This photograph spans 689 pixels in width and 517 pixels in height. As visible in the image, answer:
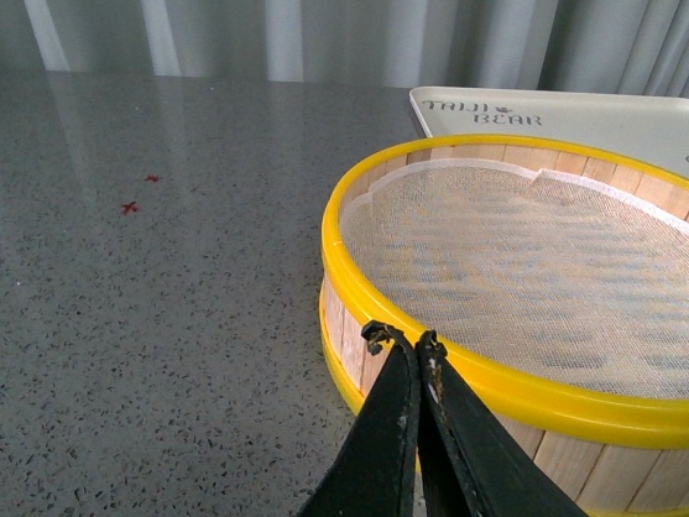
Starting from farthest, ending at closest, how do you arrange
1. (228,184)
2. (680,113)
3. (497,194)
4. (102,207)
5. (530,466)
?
(680,113)
(228,184)
(102,207)
(497,194)
(530,466)

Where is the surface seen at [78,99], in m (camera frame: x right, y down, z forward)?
(-0.301, -0.180, 0.563)

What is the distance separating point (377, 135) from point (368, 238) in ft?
0.862

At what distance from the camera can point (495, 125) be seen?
54.8 centimetres

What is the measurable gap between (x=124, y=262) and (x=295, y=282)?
0.107m

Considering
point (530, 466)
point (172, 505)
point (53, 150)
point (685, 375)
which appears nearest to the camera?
point (530, 466)

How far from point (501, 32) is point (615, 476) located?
0.595m

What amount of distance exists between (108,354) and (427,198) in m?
0.198

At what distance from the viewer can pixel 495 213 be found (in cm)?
30.7

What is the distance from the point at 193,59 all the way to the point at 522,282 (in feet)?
1.818

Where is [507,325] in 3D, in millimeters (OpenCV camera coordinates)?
(76, 31, 226)

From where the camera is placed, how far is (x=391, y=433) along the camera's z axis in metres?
0.072

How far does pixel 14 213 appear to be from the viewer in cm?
35.2

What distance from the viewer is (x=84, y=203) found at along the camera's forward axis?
0.366m

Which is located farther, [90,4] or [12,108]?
[90,4]

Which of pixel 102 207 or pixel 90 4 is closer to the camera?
pixel 102 207

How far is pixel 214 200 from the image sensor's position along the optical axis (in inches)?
14.74

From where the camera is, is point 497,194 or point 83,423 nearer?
point 83,423

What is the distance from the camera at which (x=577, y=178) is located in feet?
1.036

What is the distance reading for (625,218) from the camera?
30.0 centimetres

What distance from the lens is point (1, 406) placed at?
217mm

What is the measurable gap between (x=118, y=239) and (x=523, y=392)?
27.5 centimetres

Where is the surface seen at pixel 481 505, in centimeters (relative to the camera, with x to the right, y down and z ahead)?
(1.7, 3.0, 6.0)
